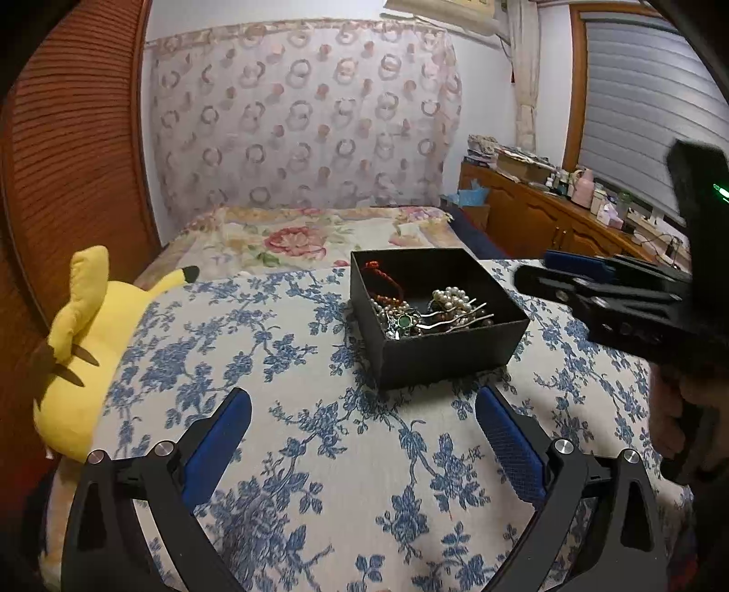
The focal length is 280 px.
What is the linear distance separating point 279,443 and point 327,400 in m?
0.051

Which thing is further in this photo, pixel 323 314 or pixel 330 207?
pixel 330 207

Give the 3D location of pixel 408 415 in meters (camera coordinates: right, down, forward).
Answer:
(0.033, 0.078, 0.198)

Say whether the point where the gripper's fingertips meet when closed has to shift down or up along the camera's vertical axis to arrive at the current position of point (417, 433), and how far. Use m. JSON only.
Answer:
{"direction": "down", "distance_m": 0.054}

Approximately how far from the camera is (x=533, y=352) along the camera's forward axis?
25.1 centimetres

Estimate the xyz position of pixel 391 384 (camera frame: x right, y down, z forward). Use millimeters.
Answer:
(21, 58, 212)

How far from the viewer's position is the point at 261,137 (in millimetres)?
1592

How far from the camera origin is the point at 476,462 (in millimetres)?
165

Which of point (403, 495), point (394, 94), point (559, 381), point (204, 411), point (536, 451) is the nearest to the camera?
point (536, 451)

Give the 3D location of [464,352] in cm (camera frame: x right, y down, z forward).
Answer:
(7.7, 3.2, 20.5)

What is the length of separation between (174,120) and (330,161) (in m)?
1.247

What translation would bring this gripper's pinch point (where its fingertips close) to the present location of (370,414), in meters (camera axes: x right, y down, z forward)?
(0.005, 0.042, 0.067)

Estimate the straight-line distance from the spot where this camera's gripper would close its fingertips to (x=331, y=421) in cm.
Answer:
7.9

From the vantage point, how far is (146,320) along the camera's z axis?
0.259 meters

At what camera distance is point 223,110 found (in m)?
1.384

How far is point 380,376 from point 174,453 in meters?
0.158

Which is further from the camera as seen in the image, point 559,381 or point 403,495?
point 559,381

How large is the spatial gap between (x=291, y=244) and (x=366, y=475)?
101.0cm

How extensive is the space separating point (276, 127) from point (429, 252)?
1.891 metres

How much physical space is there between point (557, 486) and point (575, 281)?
0.120 m

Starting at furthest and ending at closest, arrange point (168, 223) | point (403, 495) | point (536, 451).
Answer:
point (168, 223) > point (403, 495) > point (536, 451)

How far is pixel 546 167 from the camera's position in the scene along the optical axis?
137.1 centimetres

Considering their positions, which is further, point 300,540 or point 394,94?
point 394,94

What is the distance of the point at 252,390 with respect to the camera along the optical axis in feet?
0.677

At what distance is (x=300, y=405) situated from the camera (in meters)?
0.200

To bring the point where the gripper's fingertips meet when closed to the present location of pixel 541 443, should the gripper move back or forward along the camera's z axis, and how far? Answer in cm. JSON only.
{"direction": "back", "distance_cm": 6.2}

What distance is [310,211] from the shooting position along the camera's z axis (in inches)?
51.98
